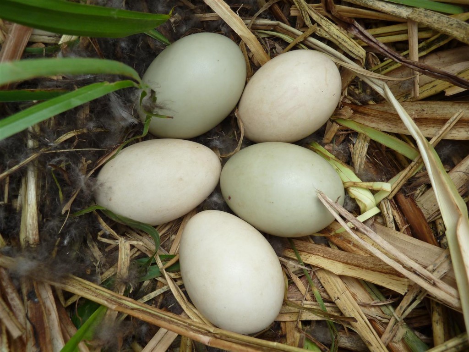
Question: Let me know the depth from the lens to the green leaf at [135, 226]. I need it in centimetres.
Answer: 22.7cm.

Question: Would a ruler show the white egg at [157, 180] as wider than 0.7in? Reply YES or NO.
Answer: YES.

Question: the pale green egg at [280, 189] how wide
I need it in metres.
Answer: 0.040m.

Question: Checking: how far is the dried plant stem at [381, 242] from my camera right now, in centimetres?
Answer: 21.4cm.

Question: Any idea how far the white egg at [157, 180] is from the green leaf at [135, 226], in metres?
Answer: 0.023m.

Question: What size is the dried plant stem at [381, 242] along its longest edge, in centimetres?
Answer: 7.4cm.

